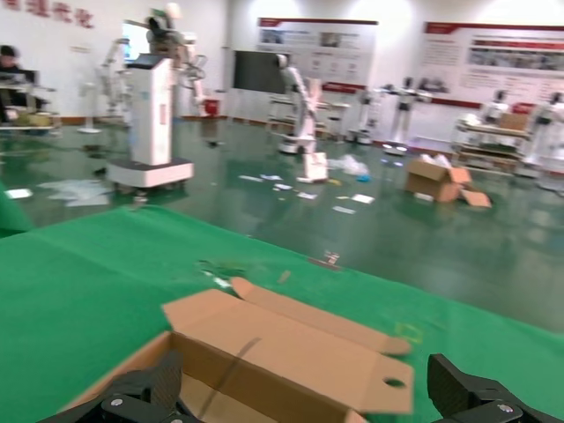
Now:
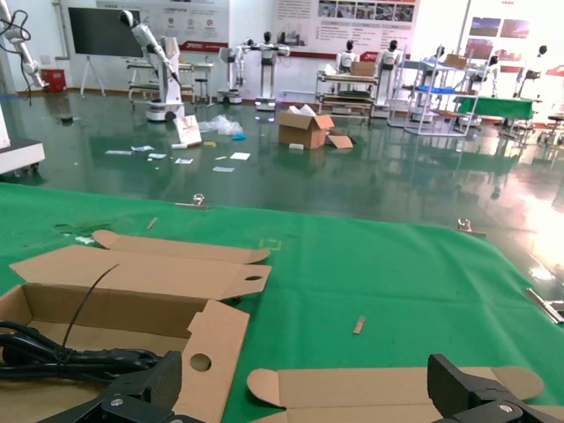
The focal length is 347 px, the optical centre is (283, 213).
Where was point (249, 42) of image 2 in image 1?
[389, 87]
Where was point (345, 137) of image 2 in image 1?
[481, 194]
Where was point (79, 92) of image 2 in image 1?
[227, 119]
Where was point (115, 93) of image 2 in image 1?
[256, 124]
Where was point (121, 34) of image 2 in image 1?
[271, 74]
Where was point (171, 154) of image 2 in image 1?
[295, 186]
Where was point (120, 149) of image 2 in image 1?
[252, 175]
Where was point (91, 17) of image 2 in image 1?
[249, 58]
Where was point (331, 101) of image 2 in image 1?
[470, 153]
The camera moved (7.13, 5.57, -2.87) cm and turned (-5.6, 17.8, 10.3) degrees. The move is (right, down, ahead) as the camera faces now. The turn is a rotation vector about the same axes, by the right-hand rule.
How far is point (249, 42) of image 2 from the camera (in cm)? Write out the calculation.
Same point in image 1: (389, 87)
Lens distortion: small
Corrected for the turn = (389, 87) rotated by (5.6, -17.8, -10.3) degrees = (253, 45)
Parallax in x = 253 - 249 = 4 px, too small to triangulate
Estimated depth: about 539.0 cm
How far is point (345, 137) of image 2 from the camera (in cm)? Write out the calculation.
Same point in image 1: (481, 194)
Lens distortion: small
Corrected for the turn = (481, 194) rotated by (5.6, -17.8, -10.3) degrees = (350, 141)
Parallax in x = 350 - 345 = 5 px, too small to triangulate
Estimated depth: about 426.6 cm
